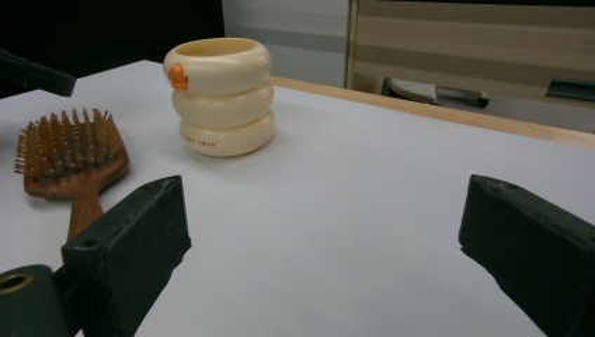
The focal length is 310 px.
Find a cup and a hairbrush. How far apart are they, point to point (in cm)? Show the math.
Cup: at (219, 94), depth: about 27.5 cm
Hairbrush: at (72, 157), depth: about 27.1 cm
Gap in the image plane: about 14.3 cm
Depth gap = 27.5 - 27.1 = 0.4 cm
Total distance = sqrt(gap in the image plane^2 + depth gap^2) = sqrt(14.3^2 + 0.4^2) = 14.3 cm
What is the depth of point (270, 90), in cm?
30.7
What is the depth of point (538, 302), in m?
0.070
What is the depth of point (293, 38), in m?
1.554
